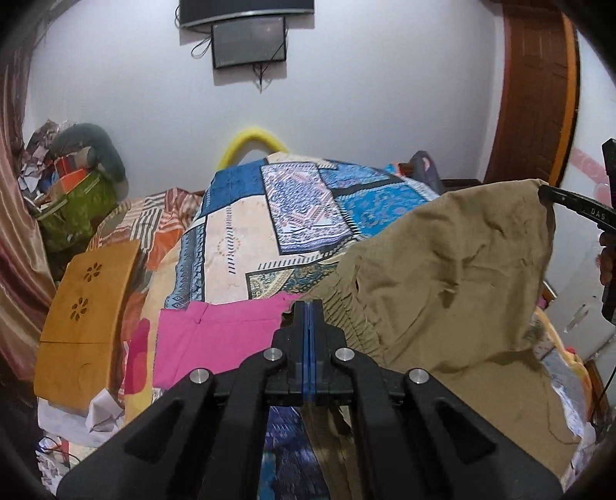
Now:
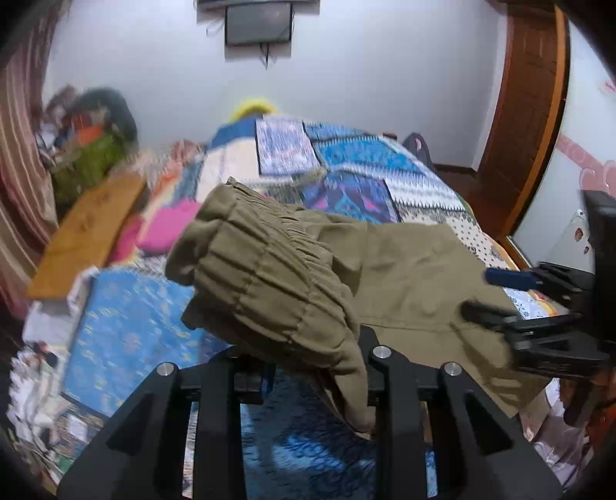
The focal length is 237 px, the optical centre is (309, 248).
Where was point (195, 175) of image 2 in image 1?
[198, 252]
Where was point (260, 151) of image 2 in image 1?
[274, 214]
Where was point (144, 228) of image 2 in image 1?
[150, 343]
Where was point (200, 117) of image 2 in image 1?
[192, 151]
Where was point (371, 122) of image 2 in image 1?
[375, 145]
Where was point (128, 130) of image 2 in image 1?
[115, 169]
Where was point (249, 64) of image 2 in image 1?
[241, 88]
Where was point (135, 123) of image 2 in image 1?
[122, 161]
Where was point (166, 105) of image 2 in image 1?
[153, 140]
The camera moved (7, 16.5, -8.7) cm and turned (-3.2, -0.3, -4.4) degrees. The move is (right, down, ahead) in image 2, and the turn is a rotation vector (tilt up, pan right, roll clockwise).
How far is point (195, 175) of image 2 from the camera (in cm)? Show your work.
Match in image 1: (198, 252)
Lens distortion: too large to triangulate
Depth by eye: about 58.9 cm
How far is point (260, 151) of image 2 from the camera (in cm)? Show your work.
Match in image 1: (274, 214)
Lens distortion: too large to triangulate
Depth by eye: about 64.2 cm
